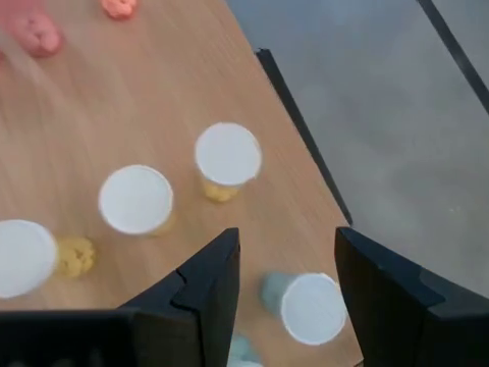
<question>How far is the white cap at <11, 254> from where the fingertips are? Report lengths in cm.</question>
<answer>9.6 cm</answer>
